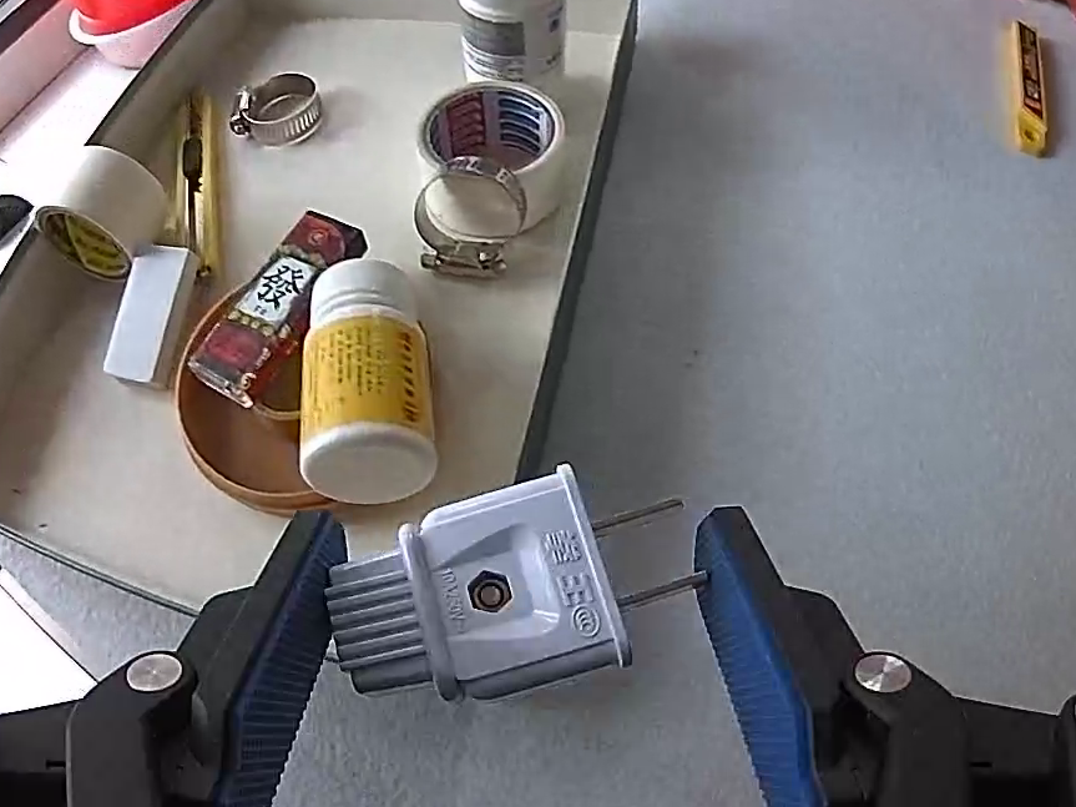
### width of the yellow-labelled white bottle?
around 1.3 inches

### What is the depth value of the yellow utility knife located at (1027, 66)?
around 12.0 inches

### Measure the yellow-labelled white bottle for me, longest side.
around 2.7 inches

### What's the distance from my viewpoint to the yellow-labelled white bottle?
around 7.0 inches

